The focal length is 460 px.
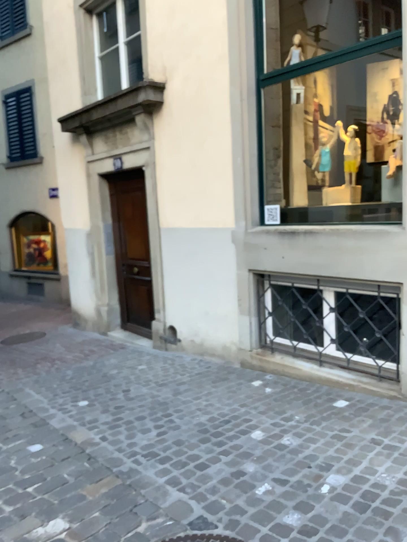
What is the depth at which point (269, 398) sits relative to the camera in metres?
3.66

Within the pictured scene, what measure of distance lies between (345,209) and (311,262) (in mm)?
562

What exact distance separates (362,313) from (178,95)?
301 cm

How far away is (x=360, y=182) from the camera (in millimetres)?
3938

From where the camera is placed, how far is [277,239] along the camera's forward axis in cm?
412

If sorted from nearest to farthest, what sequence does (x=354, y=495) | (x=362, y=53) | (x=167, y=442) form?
(x=354, y=495)
(x=167, y=442)
(x=362, y=53)

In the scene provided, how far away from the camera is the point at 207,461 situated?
2773 millimetres

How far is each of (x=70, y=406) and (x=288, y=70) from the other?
137 inches

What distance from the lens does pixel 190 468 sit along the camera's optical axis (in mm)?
2723

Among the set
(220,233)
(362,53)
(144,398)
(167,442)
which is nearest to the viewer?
(167,442)

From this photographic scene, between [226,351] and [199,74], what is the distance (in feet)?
9.46

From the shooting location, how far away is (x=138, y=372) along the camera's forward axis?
15.5ft

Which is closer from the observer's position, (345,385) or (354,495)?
(354,495)

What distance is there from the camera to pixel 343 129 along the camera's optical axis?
163 inches

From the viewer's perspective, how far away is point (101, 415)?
365 centimetres

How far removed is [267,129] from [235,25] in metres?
1.07

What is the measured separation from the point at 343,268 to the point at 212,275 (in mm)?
1615

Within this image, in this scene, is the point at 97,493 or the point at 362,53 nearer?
the point at 97,493

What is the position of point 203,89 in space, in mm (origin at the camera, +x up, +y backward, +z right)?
(1787, -4625, 9)

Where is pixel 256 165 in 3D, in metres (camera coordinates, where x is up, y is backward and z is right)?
(0.95, -4.33, 0.51)

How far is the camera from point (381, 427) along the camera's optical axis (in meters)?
2.94

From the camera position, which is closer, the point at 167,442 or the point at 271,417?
the point at 167,442

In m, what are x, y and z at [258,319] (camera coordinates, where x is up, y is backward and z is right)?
(-0.55, -4.55, 0.56)
